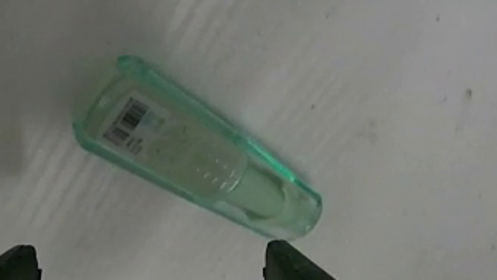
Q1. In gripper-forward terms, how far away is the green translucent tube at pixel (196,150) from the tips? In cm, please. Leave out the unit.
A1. 3.4

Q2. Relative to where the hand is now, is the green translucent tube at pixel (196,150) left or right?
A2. right

